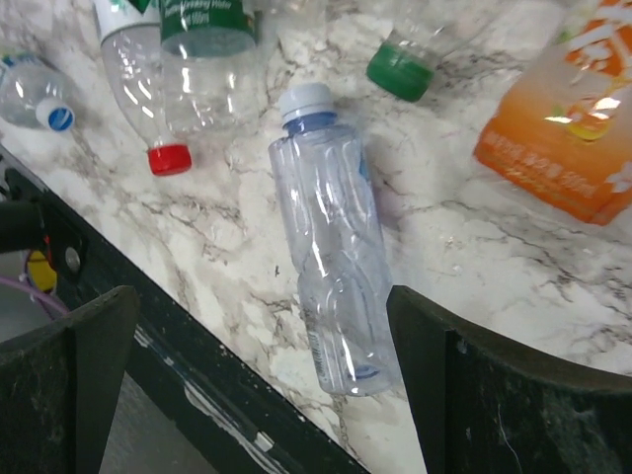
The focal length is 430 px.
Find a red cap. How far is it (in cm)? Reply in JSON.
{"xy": [170, 158], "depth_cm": 32.0}
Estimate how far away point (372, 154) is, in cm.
26.8
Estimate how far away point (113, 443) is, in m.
0.52
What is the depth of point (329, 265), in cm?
24.6
